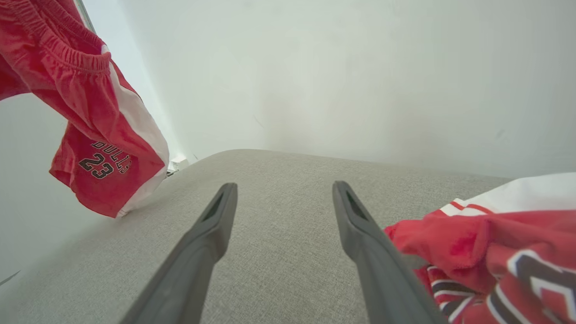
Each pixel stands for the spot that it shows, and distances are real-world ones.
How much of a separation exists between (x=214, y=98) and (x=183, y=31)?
217 mm

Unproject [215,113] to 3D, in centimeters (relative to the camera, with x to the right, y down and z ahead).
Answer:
(-25.4, -16.9, 85.3)

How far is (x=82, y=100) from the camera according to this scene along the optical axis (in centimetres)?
26.6

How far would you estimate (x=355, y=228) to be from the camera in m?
0.08

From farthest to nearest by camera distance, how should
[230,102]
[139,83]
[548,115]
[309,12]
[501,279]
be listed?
[139,83] → [230,102] → [309,12] → [548,115] → [501,279]

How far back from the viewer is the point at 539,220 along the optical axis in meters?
0.08

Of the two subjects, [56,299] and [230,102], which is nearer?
[56,299]

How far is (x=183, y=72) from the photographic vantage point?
869 mm

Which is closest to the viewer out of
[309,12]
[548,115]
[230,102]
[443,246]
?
[443,246]

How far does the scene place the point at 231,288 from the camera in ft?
0.63

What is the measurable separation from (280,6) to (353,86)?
9.44 inches

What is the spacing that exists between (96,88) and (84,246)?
227mm

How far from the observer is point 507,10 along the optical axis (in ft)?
1.07

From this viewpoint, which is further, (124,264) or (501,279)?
(124,264)

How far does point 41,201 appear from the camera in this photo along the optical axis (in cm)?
78.4

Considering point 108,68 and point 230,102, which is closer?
point 108,68

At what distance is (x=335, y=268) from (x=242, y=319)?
81 mm

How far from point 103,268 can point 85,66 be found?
22.8 cm

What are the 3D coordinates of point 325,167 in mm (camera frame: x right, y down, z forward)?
(59, 9, 361)

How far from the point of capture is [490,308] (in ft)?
0.26

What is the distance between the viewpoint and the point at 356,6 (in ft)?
1.47

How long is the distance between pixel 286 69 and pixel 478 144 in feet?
1.43

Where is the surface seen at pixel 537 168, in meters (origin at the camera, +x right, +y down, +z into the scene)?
(0.414, 0.009, 0.364)
